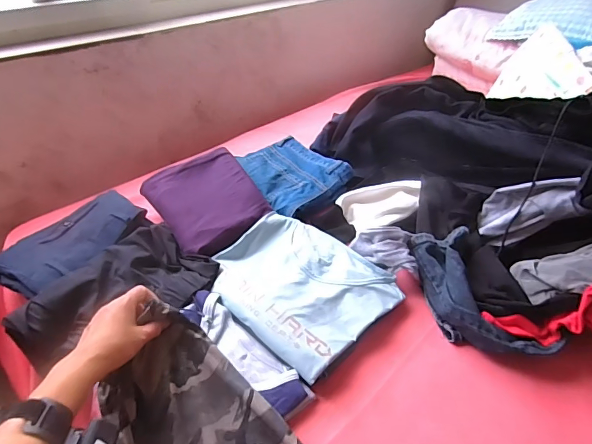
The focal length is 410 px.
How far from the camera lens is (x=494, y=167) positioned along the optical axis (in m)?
0.826

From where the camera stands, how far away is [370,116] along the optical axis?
0.952m

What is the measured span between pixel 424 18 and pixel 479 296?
4.459 ft

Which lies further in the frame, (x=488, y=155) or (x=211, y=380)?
(x=488, y=155)

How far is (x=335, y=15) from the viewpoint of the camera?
1396 mm

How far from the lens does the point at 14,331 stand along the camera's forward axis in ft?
1.850

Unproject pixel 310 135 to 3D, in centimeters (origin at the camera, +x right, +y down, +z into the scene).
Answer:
(4.3, -25.6, 121.4)

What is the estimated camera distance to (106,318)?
482 mm

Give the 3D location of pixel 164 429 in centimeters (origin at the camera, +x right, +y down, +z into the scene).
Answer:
(-15.7, 24.9, 48.5)

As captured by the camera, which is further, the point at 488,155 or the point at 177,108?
the point at 177,108

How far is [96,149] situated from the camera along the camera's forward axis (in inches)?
39.01

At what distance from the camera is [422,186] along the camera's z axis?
0.858m

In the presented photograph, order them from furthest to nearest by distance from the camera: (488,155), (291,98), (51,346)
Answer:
(291,98) > (488,155) > (51,346)

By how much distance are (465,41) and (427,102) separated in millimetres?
588

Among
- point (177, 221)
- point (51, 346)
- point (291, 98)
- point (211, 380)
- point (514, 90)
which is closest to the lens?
point (211, 380)

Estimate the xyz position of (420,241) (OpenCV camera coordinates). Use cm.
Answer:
(22.6, 3.5, 76.1)

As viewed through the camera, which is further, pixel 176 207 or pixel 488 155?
pixel 488 155

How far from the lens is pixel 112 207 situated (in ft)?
2.500

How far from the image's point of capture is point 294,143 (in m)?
1.004

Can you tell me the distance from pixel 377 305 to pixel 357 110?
541 mm

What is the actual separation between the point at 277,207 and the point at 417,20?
122.6cm

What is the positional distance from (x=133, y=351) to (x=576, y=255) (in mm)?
679

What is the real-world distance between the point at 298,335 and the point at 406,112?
57.0cm
